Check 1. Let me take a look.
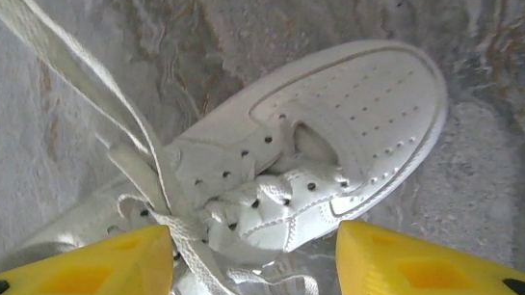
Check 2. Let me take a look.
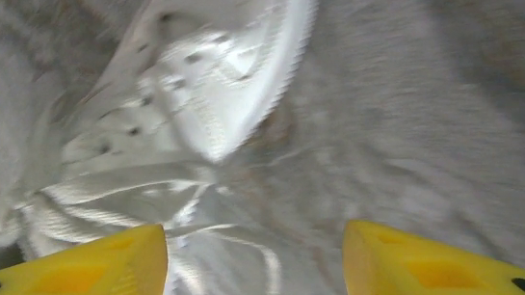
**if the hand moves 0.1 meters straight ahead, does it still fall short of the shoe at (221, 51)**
Nope

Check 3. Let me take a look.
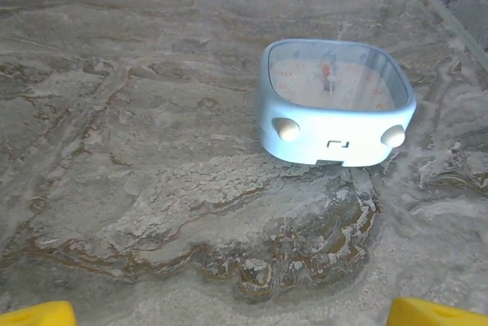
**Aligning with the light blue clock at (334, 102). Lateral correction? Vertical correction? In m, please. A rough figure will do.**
0.06 meters right, then 0.04 meters up

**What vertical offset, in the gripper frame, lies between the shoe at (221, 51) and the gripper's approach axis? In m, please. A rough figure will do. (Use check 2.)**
0.02 meters up

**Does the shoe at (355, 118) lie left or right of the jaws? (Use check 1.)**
Right

